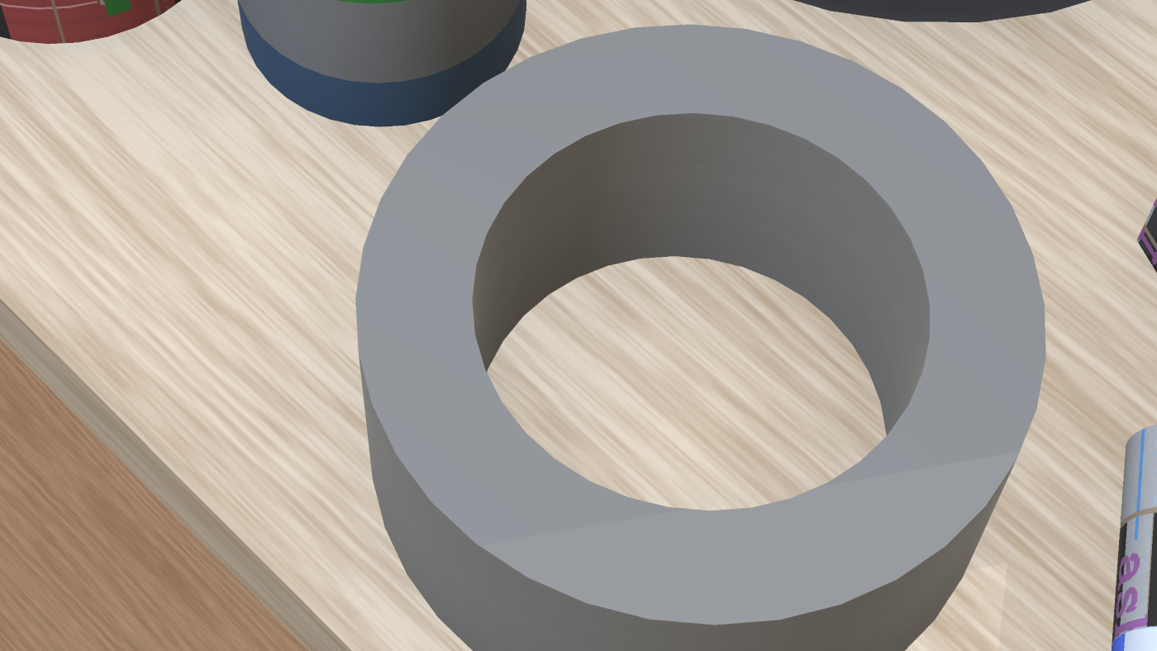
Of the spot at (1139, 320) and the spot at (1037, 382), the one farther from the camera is the spot at (1139, 320).
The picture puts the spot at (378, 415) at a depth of 0.360 meters.
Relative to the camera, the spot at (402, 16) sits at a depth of 0.415 meters.
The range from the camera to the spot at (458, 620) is 0.386 meters.
